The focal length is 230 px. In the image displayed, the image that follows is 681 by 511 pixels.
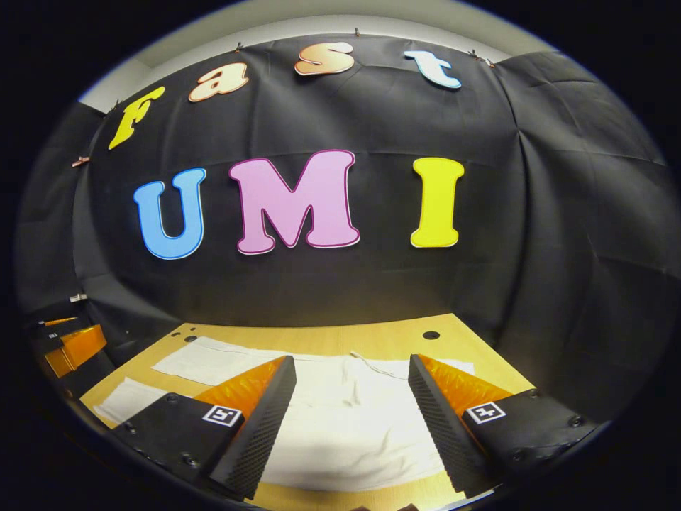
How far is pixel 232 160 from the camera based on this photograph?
555mm

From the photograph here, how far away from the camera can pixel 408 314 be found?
0.766 metres

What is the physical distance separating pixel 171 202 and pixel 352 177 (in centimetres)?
57.3

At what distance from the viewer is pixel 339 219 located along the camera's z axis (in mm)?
617

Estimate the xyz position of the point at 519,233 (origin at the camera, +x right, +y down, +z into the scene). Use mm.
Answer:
(711, -108, 697)

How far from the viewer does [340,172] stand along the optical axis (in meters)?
0.577

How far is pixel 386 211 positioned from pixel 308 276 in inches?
12.33

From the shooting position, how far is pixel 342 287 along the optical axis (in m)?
0.698

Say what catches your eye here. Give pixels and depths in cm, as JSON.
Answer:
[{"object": "tabletop", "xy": [320, 333], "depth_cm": 72.8}, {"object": "trousers", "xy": [348, 426], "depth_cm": 30.5}]

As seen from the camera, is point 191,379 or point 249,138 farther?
point 249,138

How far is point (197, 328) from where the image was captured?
0.706 meters

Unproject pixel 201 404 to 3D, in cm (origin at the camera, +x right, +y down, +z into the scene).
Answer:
(-6.3, 7.4, 6.5)

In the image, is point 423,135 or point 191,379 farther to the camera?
point 423,135

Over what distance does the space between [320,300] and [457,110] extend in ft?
2.866

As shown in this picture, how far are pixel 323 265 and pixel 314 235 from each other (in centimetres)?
10.9

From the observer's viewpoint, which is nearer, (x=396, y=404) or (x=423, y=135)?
(x=396, y=404)

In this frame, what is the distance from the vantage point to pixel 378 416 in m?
0.328

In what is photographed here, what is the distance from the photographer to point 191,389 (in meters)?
0.380
